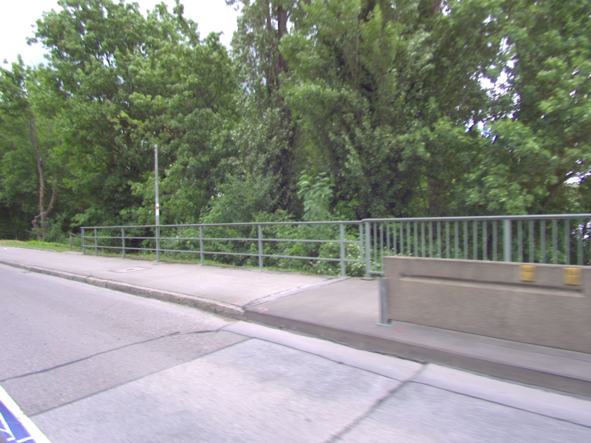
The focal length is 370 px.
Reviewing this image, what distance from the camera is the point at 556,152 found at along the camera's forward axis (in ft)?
29.8

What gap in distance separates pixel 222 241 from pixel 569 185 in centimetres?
1117

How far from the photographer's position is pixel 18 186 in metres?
31.1

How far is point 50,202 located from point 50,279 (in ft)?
81.3

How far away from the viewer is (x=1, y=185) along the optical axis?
3051 centimetres

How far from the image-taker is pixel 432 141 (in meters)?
10.1

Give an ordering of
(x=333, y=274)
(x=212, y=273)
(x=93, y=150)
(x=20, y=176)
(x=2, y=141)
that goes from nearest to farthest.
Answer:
1. (x=333, y=274)
2. (x=212, y=273)
3. (x=93, y=150)
4. (x=20, y=176)
5. (x=2, y=141)

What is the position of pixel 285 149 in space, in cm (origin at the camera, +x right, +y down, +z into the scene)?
(-45, -310, 1660)

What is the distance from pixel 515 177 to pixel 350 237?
4.37m

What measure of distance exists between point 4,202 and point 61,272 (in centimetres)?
2810

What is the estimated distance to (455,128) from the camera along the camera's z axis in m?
9.48

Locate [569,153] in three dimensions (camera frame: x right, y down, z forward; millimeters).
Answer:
(6366, -1539, 8763)

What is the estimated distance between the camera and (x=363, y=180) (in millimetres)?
10601

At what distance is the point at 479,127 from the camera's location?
8.97 meters

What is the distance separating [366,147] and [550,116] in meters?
4.50

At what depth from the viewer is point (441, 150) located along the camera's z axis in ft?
34.9

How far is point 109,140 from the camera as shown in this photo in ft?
75.9

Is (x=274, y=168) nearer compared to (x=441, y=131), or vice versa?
(x=441, y=131)

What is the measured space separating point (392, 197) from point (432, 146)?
1745 mm

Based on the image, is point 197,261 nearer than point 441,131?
No

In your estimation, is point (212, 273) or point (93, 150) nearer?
point (212, 273)

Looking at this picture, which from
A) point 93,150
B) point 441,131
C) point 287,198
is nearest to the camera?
point 441,131

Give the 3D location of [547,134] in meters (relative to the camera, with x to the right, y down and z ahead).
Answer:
(6.27, -2.10, 9.36)
